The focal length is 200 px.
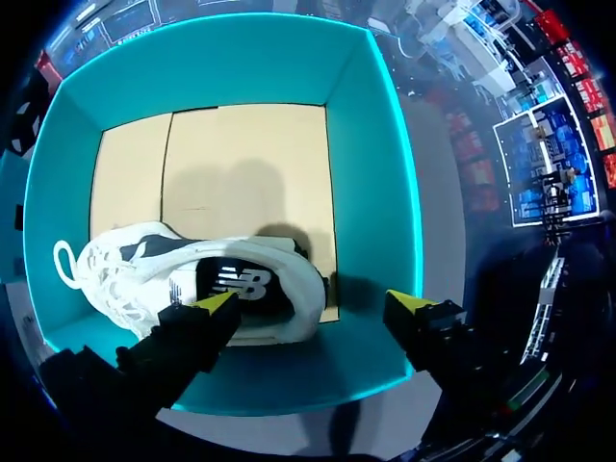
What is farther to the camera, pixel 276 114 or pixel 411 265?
pixel 276 114

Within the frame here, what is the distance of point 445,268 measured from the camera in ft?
0.976

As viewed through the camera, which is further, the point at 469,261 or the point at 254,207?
the point at 469,261

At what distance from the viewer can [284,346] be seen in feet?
0.560

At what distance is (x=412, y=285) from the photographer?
0.112 meters

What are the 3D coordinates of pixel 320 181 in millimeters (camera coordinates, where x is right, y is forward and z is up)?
(10, 242, 49)

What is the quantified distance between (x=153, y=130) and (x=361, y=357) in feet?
1.154

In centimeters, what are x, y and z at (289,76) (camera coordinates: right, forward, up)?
(-2.6, 18.5, 16.2)

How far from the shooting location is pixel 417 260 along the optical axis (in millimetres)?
111

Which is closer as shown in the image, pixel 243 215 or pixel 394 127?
pixel 394 127

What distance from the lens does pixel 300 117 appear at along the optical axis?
0.242 metres

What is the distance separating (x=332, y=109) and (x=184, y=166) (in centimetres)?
19.3

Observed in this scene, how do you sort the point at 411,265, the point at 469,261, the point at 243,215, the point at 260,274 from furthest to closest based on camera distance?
the point at 469,261, the point at 243,215, the point at 260,274, the point at 411,265

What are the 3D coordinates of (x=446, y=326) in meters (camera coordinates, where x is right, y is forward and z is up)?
(0.053, 0.061, -0.042)

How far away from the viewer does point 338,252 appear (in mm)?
232

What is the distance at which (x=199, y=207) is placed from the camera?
0.206m

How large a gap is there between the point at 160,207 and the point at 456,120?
1.953ft

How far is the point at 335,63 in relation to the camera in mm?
167

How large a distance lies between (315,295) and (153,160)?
24.7cm

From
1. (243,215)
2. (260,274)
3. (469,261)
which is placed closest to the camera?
(260,274)

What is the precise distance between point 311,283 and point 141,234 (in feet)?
0.558

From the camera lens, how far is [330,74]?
18.6 cm

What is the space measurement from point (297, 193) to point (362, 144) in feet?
0.323
